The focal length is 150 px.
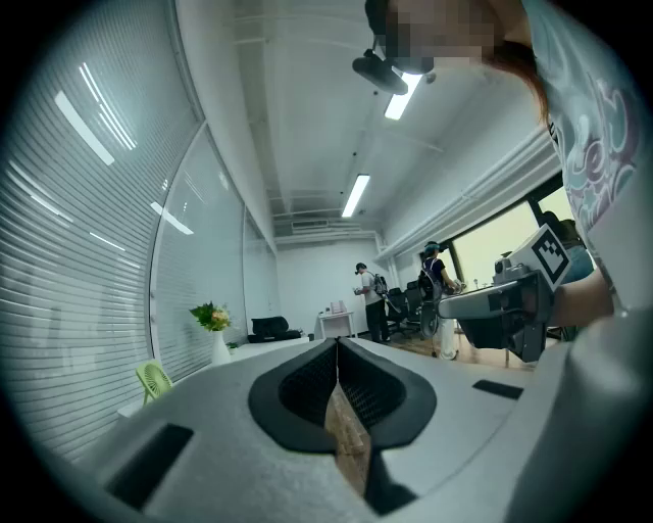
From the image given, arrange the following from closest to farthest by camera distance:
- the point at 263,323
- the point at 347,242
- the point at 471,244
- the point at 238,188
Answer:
the point at 263,323
the point at 238,188
the point at 471,244
the point at 347,242

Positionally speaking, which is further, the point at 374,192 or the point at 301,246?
the point at 301,246

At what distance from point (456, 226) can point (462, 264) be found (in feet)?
2.485

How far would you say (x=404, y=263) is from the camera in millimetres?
3810

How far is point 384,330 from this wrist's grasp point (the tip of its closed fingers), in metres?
3.326

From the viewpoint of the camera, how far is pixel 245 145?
1534 millimetres

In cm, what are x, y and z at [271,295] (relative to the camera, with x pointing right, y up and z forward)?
(-110.8, -60.2, 272.6)

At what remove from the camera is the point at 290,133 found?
1810 millimetres

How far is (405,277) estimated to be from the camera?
3792 millimetres

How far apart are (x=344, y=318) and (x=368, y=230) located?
2.463m

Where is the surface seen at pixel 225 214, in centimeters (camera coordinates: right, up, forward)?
(-93.9, 44.0, 118.3)

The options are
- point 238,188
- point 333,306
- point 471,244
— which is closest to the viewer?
point 238,188

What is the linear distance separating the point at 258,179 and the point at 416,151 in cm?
287.0

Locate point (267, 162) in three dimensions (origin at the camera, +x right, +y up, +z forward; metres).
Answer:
(-1.094, 1.727, 2.264)

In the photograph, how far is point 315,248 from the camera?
4.128 meters

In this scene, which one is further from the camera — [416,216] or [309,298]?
[309,298]

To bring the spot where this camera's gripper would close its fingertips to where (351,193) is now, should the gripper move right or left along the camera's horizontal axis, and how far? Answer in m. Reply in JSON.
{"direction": "right", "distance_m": 0.346}

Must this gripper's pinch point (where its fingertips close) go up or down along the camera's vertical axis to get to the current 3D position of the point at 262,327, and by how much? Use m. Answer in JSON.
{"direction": "down", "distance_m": 0.498}

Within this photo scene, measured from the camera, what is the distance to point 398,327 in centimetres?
352.9

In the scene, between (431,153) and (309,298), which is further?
(309,298)

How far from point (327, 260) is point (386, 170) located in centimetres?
256.7

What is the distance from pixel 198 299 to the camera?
2.363 ft

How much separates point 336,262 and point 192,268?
11.654 ft

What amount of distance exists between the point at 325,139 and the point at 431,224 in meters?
2.311

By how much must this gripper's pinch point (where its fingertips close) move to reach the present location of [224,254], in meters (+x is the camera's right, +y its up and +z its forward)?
(-0.895, 0.125, 1.025)

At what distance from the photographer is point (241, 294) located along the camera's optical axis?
1374 millimetres

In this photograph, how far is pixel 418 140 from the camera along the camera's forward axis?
6.163 feet
